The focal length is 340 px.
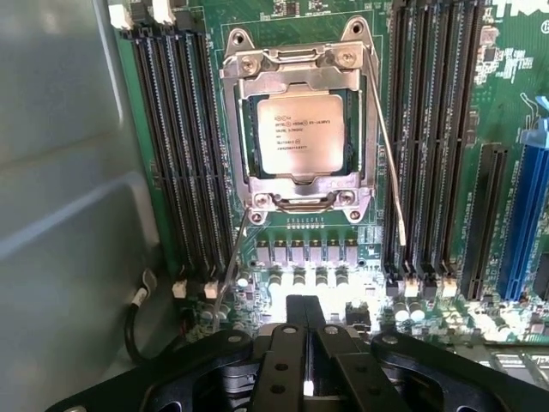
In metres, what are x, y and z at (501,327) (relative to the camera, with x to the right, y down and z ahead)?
(0.142, 0.074, 0.209)

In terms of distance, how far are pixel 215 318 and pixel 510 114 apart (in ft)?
0.66

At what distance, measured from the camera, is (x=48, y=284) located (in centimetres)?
13.0

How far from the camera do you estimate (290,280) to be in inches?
8.32

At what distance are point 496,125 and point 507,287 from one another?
0.09m

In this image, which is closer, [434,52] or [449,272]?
[434,52]

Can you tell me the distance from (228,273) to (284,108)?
0.10 metres

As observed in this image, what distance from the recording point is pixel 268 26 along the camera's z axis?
15.8 centimetres

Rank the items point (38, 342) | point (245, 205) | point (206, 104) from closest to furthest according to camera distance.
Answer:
point (38, 342)
point (206, 104)
point (245, 205)

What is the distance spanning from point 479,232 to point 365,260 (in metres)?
0.06

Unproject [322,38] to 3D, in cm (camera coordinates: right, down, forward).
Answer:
(2.3, -8.1, 15.8)

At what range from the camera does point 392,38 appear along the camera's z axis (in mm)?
153

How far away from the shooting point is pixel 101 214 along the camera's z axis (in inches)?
6.41

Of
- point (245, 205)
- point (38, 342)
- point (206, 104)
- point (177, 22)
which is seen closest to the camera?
point (38, 342)

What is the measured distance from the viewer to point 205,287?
0.659 ft

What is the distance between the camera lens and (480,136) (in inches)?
6.59

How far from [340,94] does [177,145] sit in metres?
0.09

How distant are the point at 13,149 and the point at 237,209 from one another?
0.360 feet

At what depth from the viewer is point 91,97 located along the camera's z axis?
154 millimetres

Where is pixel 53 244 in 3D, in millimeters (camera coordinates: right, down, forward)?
(-87, 14, 132)

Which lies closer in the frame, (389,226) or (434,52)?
(434,52)

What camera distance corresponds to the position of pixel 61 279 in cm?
13.7

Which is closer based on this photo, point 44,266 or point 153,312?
point 44,266
